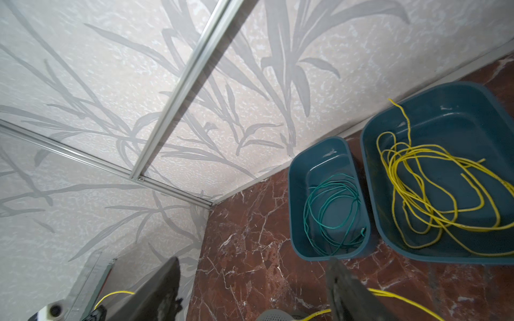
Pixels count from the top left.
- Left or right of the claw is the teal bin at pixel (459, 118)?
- right
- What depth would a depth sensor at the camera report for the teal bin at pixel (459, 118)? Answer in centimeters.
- about 30.0 centimetres
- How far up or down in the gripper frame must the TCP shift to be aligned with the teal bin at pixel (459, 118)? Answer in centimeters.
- 1.3 centimetres up
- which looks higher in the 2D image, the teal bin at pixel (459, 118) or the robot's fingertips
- the teal bin at pixel (459, 118)
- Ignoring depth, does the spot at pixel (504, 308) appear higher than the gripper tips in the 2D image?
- no
